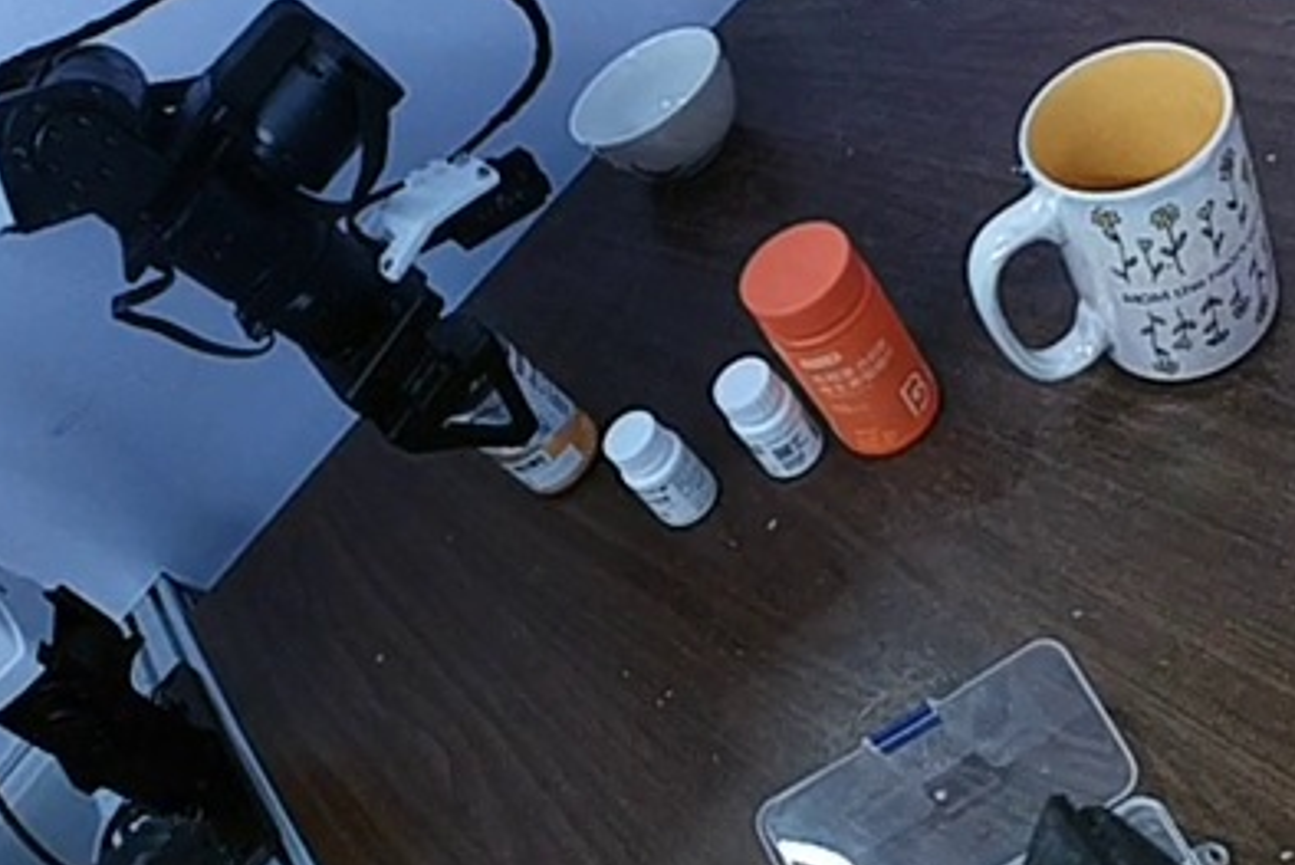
<question>Report the depth value at the white bottle at [652, 462]. In mm, please. Roughly is fine.</question>
<answer>520 millimetres</answer>
<question>Find the true width of the orange bottle at [806, 284]. In mm, please. Roughly is fine.</question>
<answer>50 millimetres</answer>
<question>distance camera the orange bottle at [806, 284]
In mm, please. Roughly is fine.</question>
<answer>450 millimetres</answer>
